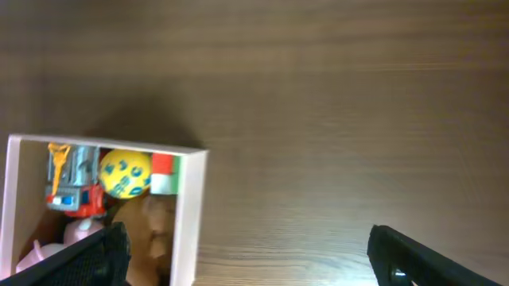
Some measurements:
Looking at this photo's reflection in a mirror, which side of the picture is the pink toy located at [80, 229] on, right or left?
Right.
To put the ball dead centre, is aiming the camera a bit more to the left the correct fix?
Yes.
